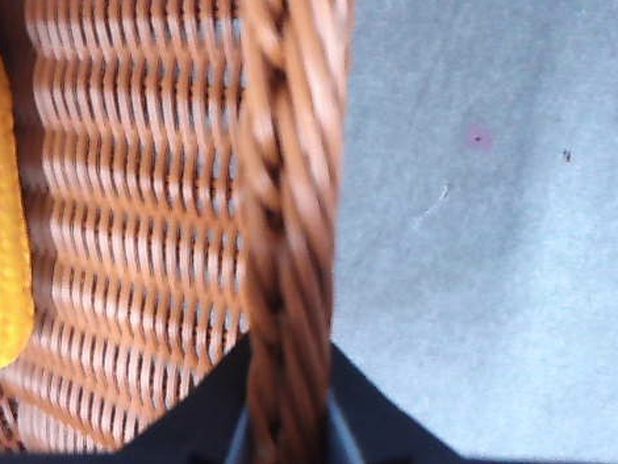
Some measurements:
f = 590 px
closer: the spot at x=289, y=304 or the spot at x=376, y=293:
The spot at x=289, y=304.
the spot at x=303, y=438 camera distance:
3.8 in.
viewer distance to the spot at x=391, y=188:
10.7 in.
